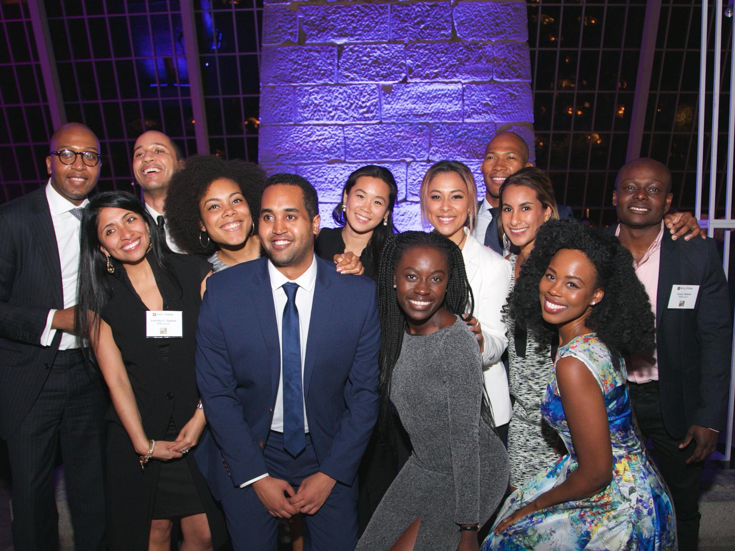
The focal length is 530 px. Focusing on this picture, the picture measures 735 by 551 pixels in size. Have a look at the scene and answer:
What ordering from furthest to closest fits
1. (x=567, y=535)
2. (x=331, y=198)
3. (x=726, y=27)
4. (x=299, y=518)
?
(x=726, y=27) → (x=331, y=198) → (x=299, y=518) → (x=567, y=535)

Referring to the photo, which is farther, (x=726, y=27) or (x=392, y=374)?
(x=726, y=27)

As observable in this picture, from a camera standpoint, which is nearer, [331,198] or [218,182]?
[218,182]

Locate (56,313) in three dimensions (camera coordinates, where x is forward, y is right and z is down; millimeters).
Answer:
(2432, -1417, 173)

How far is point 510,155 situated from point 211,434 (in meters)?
2.26

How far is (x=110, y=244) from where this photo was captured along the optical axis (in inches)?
91.2

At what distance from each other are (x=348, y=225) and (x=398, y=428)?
43.5 inches

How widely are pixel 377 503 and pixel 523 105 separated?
8.98ft

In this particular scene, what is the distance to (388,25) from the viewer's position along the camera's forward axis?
362 cm

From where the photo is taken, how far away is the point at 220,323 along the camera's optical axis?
204cm

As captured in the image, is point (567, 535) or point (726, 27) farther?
point (726, 27)

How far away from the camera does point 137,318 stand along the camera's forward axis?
7.45ft

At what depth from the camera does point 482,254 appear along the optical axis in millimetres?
2564

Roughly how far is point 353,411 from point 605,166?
37.4 ft

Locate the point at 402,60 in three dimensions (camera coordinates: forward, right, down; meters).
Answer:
(3.65, 0.24, -1.48)

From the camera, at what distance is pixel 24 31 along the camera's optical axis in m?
10.9

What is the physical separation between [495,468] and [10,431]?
7.17 ft

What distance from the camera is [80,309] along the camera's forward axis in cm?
231

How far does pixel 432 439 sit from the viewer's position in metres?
2.02

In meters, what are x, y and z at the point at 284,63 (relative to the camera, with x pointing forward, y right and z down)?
(3.64, -0.56, -1.45)

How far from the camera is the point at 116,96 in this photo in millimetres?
11436

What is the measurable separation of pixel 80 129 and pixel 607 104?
438 inches

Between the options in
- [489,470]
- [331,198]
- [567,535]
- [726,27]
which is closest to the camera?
[567,535]
